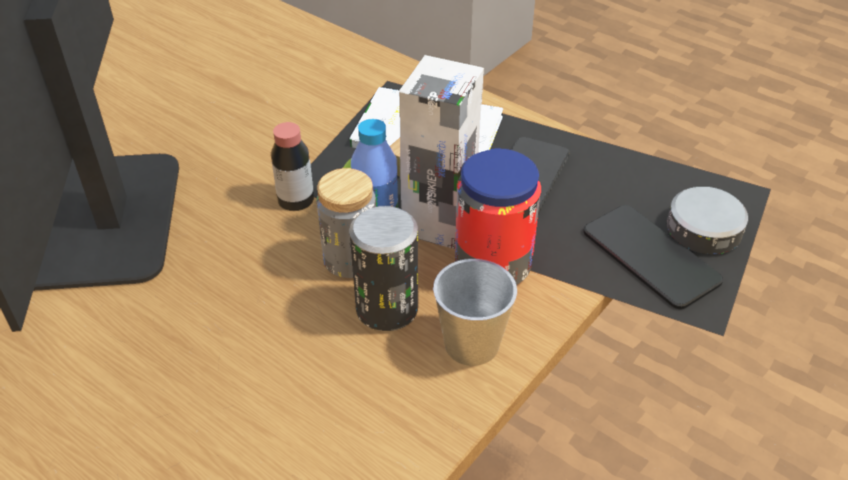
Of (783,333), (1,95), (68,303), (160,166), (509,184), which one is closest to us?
(1,95)

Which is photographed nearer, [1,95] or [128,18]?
[1,95]

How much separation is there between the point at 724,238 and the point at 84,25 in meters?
0.764

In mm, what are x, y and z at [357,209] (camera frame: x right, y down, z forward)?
(-68, -31, 908)

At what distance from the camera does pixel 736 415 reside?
1.709m

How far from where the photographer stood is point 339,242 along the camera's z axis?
3.060ft

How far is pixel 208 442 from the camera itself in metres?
0.826

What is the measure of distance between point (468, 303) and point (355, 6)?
187.3cm

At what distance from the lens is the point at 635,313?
1.895 m

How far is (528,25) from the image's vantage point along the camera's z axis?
8.586 feet

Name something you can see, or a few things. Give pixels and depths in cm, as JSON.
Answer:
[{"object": "cup", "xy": [474, 299], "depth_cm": 90.7}, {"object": "jar", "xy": [338, 214], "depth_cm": 90.9}]

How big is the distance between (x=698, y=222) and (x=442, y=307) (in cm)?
33.7

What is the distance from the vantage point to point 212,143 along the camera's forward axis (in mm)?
1149

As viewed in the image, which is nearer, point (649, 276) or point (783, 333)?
point (649, 276)

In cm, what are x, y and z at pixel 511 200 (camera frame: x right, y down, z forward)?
(8.6, -3.9, 87.3)

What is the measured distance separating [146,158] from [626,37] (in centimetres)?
191.5

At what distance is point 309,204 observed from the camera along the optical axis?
1060 millimetres

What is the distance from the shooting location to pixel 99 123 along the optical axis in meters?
0.966
